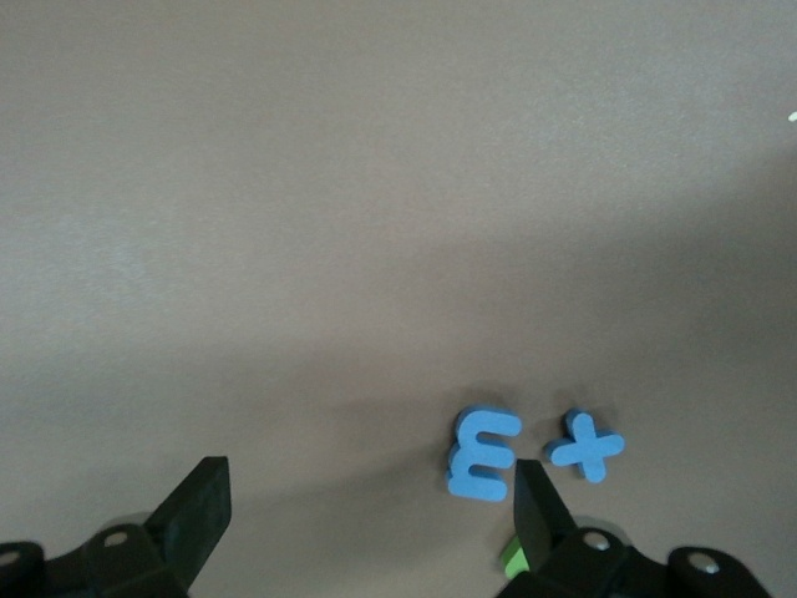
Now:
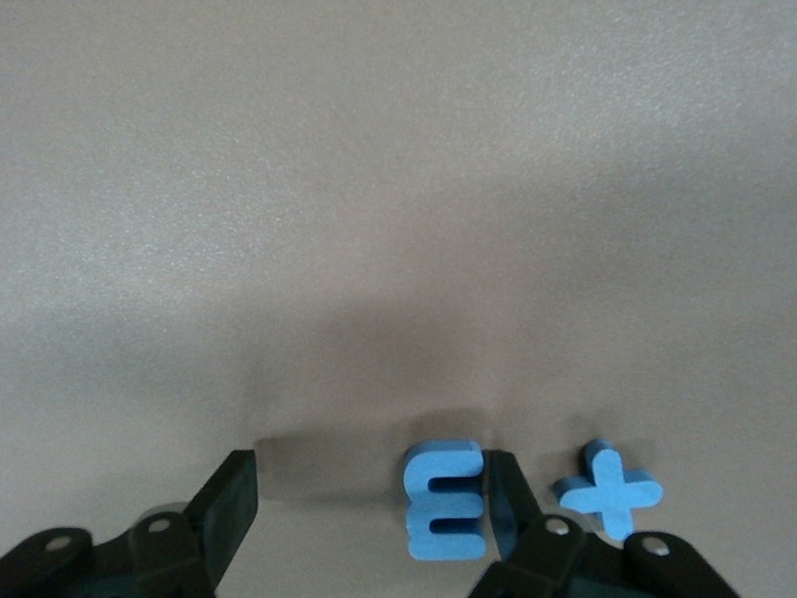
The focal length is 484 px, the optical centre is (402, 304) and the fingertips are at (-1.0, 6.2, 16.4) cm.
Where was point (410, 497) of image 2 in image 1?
[460, 444]
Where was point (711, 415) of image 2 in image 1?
[659, 386]
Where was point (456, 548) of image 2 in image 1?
[484, 490]
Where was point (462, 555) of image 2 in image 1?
[487, 496]
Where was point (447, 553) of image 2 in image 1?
[476, 493]
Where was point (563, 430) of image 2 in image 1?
[551, 401]
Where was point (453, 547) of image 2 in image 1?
[482, 489]
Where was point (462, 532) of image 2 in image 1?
[492, 478]
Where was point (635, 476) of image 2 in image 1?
[604, 433]
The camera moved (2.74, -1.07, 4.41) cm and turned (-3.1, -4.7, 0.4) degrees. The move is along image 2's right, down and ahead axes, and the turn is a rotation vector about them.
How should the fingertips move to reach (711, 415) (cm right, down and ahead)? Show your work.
Same point in image 1: (659, 386)
Lens distortion: small
Without the rotation = (659, 386) rotated by (3.1, 4.7, -0.4) degrees = (711, 361)
Shift in y = 361 - 415 = -54 px
Pixels from centre = 361 - 304 = 57 px
Depth = (focal length * move down - pixels from centre * move ahead) / shift = (484 * (-1.07) - 57 * 4.41) / (-54) = (-517.88 - 251.37) / (-54) = -769.25 / (-54) = 14.2 cm
Right of the camera = (x - centre x) * depth / focal length = (711 - 402) * 14.2 / 484 = 9.1 cm
Down from the camera = (y - centre y) * depth / focal length = (415 - 304) * 14.2 / 484 = 3.3 cm
Offset = (right, down, depth) - fingertips = (9.1, 3.3, 14.2) - (-1.0, 6.2, 16.4) = (10.1, -2.9, -2.2) cm
Would closing now pinch that exact spot? no
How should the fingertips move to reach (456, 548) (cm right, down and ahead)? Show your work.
Same point in image 1: (484, 490)
Lens distortion: small
Without the rotation = (484, 490) rotated by (3.1, 4.7, -0.4) degrees = (525, 463)
Shift in y = 463 - 548 = -85 px
Pixels from centre = 463 - 304 = 159 px
Depth = (focal length * move down - pixels from centre * move ahead) / shift = (484 * (-1.07) - 159 * 4.41) / (-85) = (-517.88 - 701.19) / (-85) = -1219.07 / (-85) = 14.3 cm
Right of the camera = (x - centre x) * depth / focal length = (456 - 402) * 14.3 / 484 = 1.6 cm
Down from the camera = (y - centre y) * depth / focal length = (548 - 304) * 14.3 / 484 = 7.2 cm
Offset = (right, down, depth) - fingertips = (1.6, 7.2, 14.3) - (-1.0, 6.2, 16.4) = (2.6, 1.0, -2.1) cm
Would closing now pinch that exact spot? maybe
